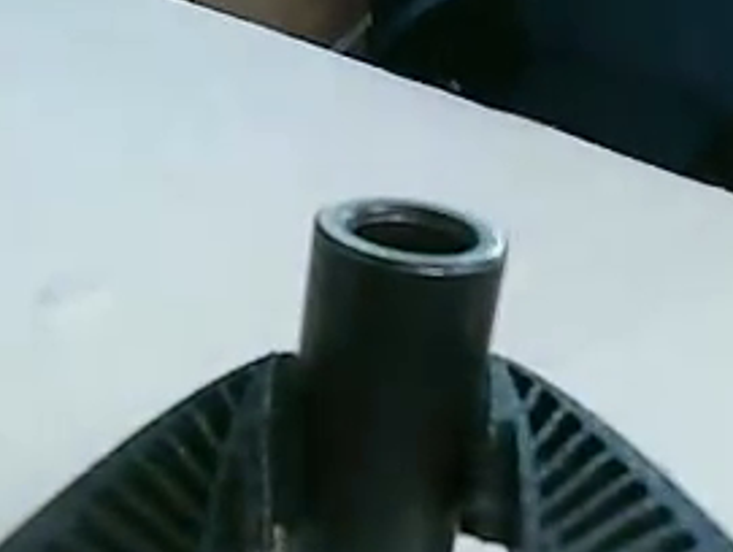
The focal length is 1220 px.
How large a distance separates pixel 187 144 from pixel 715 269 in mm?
207

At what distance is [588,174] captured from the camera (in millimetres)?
502

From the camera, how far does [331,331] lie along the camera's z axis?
0.387ft

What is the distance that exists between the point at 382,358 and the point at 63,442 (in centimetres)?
23.1

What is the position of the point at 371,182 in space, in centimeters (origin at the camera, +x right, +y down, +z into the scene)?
(0.2, -3.6, 47.3)

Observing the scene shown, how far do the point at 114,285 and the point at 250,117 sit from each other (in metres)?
0.13

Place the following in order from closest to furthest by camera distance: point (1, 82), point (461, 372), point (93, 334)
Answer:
point (461, 372) → point (93, 334) → point (1, 82)

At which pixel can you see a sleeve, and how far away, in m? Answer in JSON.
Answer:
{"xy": [401, 299], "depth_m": 0.114}

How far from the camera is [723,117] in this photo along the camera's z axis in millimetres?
518

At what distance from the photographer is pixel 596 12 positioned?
531 millimetres

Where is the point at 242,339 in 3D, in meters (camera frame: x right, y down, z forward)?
(-0.038, 0.019, 0.378)

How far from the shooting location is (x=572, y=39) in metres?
0.55

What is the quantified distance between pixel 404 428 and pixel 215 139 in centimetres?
37.4

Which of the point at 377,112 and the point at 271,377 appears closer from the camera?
the point at 271,377

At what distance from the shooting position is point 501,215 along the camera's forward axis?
0.47 metres

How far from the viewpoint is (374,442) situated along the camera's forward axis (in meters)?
0.12

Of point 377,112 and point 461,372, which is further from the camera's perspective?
point 377,112

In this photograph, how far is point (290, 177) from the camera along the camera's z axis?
0.47 metres
